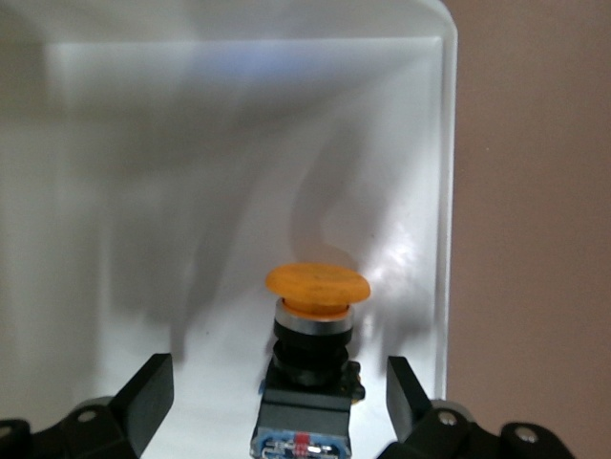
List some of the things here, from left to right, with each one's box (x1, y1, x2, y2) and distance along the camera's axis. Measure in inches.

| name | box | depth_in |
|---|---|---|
| white plastic tray | [0, 0, 456, 459] | 6.2 |
| orange push button switch | [265, 263, 370, 320] | 5.3 |

